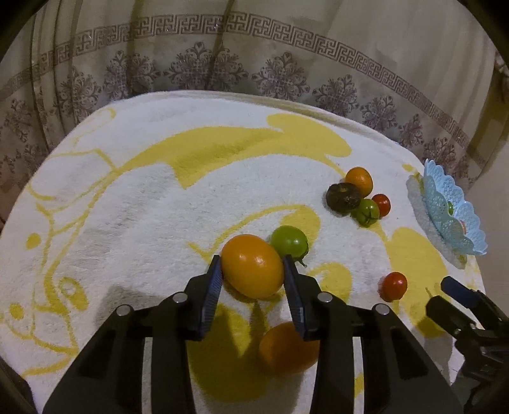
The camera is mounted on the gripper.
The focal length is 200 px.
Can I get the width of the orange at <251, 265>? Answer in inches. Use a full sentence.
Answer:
Edge to edge, the orange at <251, 265> spans 1.7 inches.
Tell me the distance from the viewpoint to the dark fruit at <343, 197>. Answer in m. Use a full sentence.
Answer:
The camera is separated from the dark fruit at <343, 197> by 0.186 metres.
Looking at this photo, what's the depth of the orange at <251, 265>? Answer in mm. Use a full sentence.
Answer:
From the viewpoint of this photo, the orange at <251, 265> is 106 millimetres away.
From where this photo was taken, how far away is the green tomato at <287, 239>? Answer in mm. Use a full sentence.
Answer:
The estimated depth of the green tomato at <287, 239> from the camera is 139 millimetres.
